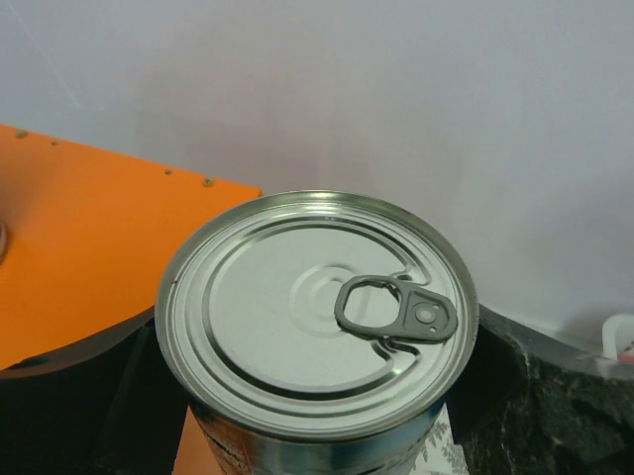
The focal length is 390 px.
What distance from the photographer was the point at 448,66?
33.5 cm

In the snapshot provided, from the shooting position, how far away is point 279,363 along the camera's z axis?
3.46 inches

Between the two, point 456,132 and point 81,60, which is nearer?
point 456,132

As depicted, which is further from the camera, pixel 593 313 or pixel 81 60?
pixel 593 313

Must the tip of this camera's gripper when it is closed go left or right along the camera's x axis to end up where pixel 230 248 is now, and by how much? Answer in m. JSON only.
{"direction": "left", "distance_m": 0.025}

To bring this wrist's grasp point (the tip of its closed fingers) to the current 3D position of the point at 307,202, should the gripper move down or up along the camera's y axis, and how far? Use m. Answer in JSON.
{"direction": "up", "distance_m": 0.031}

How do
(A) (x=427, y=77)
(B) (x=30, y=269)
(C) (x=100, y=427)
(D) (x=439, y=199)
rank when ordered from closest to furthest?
(C) (x=100, y=427) → (B) (x=30, y=269) → (A) (x=427, y=77) → (D) (x=439, y=199)

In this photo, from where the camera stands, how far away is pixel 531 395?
75 millimetres

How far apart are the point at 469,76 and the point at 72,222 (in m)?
0.329

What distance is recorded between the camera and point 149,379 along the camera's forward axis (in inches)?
3.78

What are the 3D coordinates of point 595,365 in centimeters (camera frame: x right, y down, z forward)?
(5.0, 2.3, 7.0)

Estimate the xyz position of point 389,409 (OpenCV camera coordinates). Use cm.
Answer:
(1.5, 3.5, 8.1)

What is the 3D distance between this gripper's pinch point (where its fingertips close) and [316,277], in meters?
0.046

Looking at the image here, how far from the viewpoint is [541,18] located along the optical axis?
0.287m

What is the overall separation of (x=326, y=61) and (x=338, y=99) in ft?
0.130

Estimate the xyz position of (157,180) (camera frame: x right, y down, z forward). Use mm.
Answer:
(-114, -43, 268)

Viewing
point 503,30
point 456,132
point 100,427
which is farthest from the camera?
point 456,132

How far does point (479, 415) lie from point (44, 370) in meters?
0.099

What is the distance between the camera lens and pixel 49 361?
0.249ft

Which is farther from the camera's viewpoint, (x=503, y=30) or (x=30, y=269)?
(x=503, y=30)

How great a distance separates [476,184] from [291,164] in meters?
0.218

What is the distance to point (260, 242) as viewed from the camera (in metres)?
0.114

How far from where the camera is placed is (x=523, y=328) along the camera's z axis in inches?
3.87

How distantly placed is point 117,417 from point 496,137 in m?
0.385

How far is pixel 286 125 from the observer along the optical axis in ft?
1.435

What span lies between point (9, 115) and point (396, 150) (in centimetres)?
59.6

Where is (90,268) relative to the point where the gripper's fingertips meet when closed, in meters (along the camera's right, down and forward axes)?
(-0.133, -0.003, 0.075)
